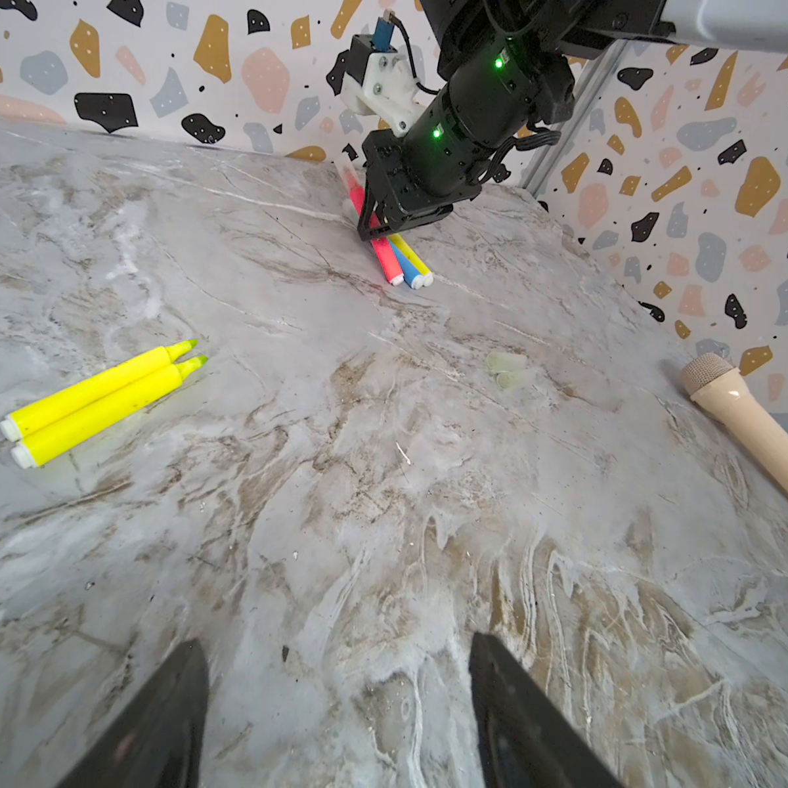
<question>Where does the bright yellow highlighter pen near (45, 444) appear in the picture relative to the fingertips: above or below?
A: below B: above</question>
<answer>B: above</answer>
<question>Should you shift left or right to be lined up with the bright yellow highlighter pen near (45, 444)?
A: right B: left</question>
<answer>B: left</answer>
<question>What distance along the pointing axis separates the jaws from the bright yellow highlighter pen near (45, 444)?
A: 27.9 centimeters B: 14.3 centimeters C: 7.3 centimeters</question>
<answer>B: 14.3 centimeters</answer>
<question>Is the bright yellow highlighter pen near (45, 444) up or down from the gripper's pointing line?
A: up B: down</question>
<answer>B: down</answer>
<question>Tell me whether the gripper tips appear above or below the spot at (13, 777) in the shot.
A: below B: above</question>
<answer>B: above</answer>
